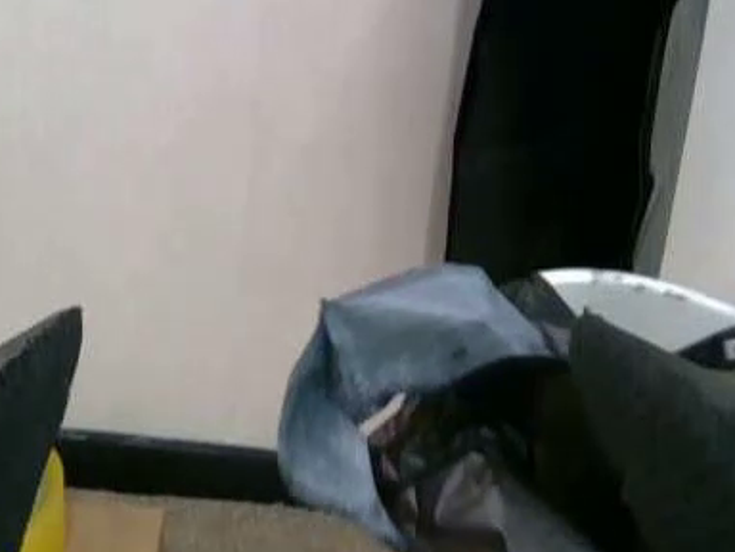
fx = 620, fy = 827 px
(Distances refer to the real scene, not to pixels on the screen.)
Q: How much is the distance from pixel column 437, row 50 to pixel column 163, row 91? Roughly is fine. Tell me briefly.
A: I get 22 centimetres.
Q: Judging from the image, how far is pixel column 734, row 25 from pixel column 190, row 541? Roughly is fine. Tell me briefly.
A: Around 57 centimetres.
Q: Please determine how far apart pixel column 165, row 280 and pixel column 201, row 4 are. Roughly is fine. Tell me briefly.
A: About 18 centimetres apart.
